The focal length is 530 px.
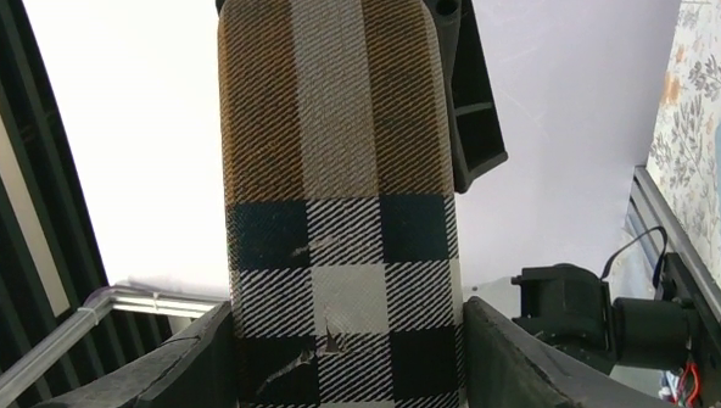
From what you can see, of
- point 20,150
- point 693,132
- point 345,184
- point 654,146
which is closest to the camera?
point 345,184

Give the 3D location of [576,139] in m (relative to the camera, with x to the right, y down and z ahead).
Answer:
(0.286, -0.085, 0.704)

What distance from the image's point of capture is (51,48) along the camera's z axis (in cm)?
84.4

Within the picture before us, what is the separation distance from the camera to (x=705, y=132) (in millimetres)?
482

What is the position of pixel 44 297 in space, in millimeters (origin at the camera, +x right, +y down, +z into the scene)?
(-1341, 398, 2189)

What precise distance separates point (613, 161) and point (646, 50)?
14.3cm

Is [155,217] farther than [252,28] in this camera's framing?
Yes

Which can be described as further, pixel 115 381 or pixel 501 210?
pixel 501 210

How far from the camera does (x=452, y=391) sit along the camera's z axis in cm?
12.3

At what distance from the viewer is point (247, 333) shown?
0.402 ft

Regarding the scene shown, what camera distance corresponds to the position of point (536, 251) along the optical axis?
2.588 feet

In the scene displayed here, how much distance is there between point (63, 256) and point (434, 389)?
263.9 cm

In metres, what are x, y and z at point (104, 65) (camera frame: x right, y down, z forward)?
(-0.402, -0.217, 0.834)

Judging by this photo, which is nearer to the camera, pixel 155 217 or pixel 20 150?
pixel 155 217

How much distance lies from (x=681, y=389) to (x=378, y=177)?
17.92 inches

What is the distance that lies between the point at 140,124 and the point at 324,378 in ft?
2.766

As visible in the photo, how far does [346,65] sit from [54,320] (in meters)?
2.556

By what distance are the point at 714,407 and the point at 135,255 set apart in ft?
3.060

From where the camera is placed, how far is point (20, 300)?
2110 mm

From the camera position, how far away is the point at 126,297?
1.020 m

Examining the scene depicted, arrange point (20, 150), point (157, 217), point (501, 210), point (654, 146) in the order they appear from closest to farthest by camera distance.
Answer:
1. point (654, 146)
2. point (501, 210)
3. point (157, 217)
4. point (20, 150)

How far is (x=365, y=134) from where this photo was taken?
4.94 inches

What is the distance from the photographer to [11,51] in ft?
6.644
